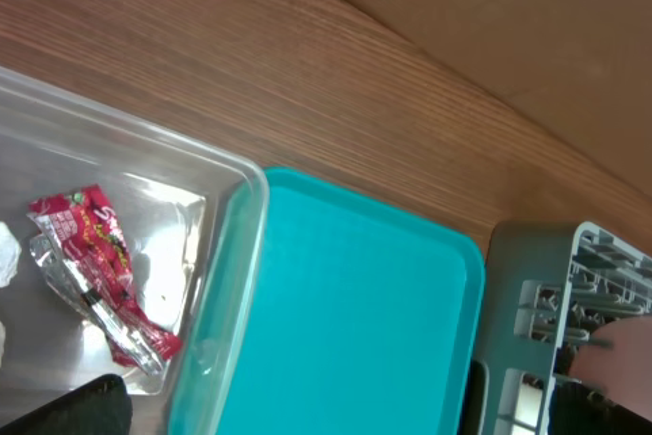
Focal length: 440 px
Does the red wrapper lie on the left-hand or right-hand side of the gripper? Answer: left
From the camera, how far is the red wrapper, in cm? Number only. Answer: 28.7
